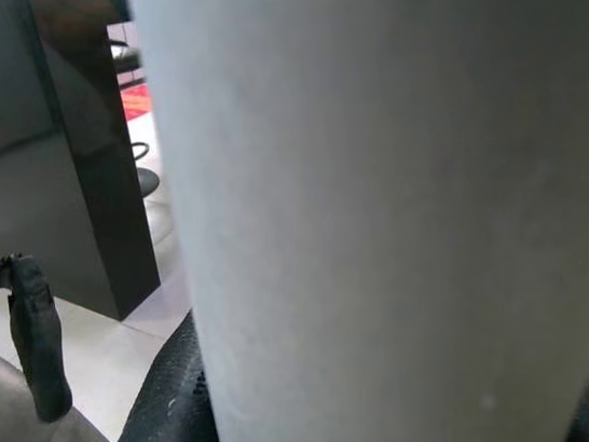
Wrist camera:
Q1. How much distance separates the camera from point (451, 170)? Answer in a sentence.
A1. I'd say 0.044 m.

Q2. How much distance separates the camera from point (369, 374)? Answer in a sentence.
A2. Point (369, 374) sits about 0.054 m away.

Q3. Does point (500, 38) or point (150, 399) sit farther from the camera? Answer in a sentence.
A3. Point (150, 399) is deeper.

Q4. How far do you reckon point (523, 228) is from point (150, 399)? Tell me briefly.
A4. Around 0.053 m.

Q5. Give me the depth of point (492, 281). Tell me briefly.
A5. Around 0.049 m.

